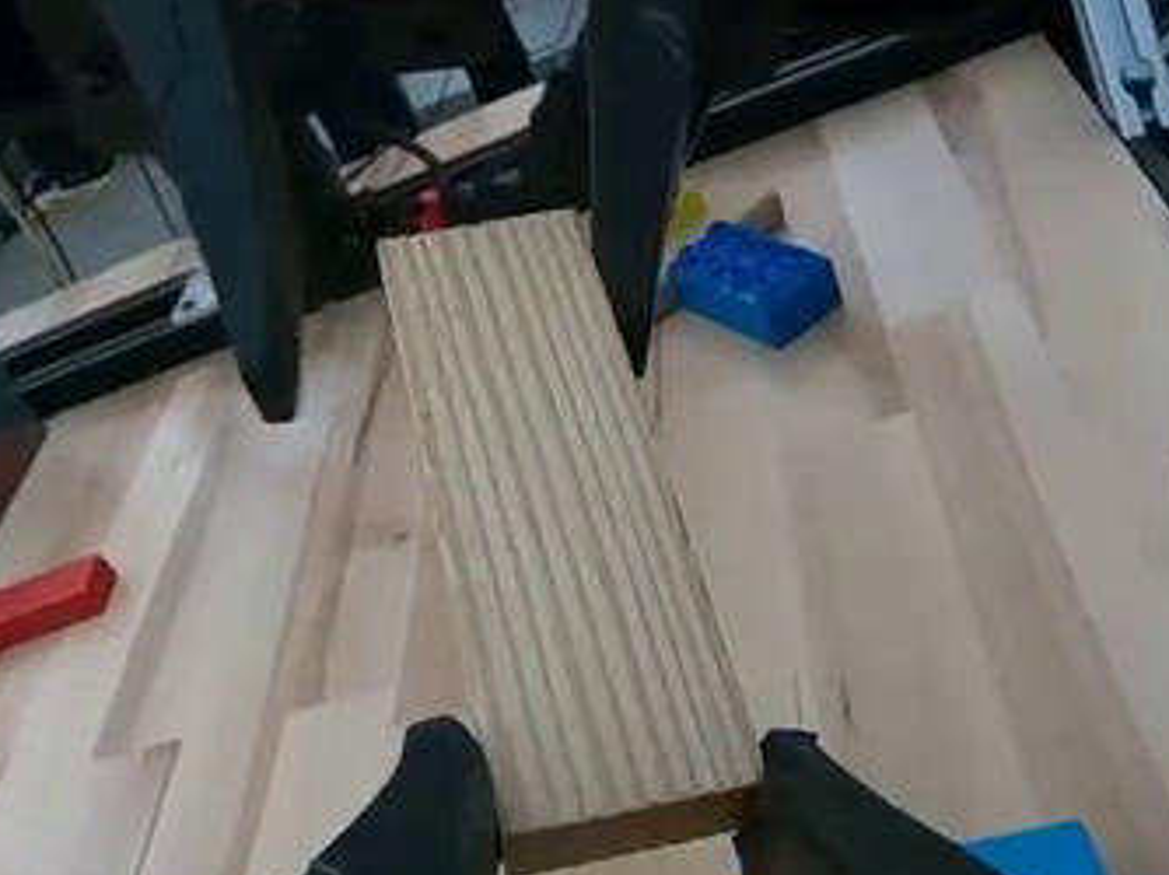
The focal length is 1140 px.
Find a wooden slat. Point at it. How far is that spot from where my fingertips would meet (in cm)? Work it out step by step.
Where the fingertips would meet: pixel (633, 779), depth ~ 11.0 cm
Wooden slat: pixel (607, 694), depth ~ 10.1 cm
Forward = object depth - fingertip depth = 10.1 - 11.0 = -0.9 cm
Right of the fingertips ~ -0.3 cm
Down from the fingertips ~ -0.9 cm
Total distance = sqrt(forward**2 + right**2 + down**2) = sqrt((-0.9)**2 + (-0.3)**2 + (-0.9)**2) = 1.3 cm
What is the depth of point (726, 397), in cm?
40.5
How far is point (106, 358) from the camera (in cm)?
62.8
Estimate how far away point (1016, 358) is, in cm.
35.5
